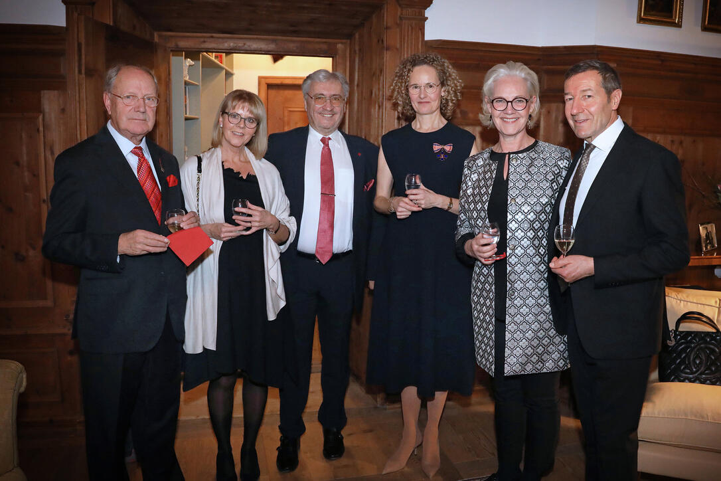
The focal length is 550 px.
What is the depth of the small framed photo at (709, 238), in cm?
409.4
